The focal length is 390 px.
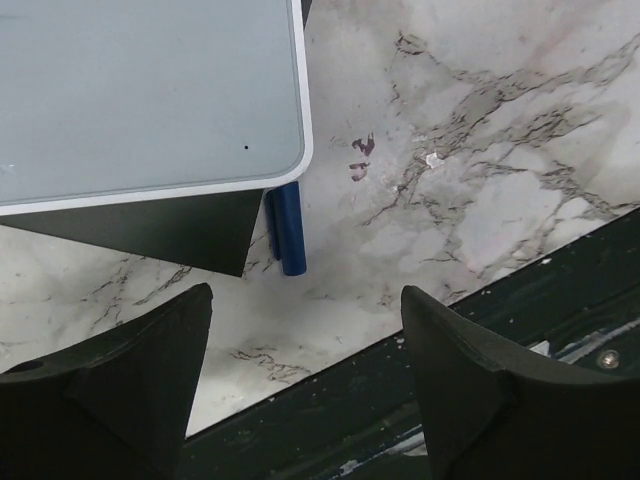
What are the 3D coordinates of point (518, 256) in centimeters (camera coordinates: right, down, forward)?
(10.1, 0.6, 20.2)

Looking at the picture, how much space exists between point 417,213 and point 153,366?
0.134m

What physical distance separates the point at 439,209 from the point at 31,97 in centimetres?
15.9

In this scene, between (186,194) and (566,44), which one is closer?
(186,194)

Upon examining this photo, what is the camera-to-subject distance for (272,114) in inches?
3.87

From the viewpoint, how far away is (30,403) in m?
0.057

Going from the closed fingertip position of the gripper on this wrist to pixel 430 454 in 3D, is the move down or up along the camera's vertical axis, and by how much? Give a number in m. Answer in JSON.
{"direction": "down", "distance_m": 0.040}

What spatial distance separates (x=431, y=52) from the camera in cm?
16.9

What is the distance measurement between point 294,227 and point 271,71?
8.9cm

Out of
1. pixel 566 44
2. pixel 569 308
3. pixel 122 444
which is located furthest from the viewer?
pixel 569 308

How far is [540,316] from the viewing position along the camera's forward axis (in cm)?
21.4

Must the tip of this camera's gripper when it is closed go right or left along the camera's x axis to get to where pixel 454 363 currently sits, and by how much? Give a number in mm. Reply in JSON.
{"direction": "right", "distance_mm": 37}

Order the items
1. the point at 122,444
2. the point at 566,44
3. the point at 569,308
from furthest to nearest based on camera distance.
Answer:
the point at 569,308 > the point at 566,44 > the point at 122,444

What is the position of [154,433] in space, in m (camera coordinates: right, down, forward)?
(-0.042, 0.047, 0.098)

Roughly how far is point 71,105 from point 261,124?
0.045 metres

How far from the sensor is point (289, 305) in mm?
191

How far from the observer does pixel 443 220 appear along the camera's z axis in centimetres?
19.1

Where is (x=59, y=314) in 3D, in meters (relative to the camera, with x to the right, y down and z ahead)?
(-0.120, 0.032, 0.177)

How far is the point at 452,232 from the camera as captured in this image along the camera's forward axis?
19.3 cm

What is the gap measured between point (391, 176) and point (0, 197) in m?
0.142

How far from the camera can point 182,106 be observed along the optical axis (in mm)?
95

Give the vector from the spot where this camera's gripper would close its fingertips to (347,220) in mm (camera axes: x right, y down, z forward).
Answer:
(18, -30, 35)

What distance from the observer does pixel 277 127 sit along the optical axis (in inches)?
3.91

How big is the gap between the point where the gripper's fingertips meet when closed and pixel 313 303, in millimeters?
45

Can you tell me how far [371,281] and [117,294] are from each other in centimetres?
11.9

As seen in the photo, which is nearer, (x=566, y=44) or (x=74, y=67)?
(x=74, y=67)
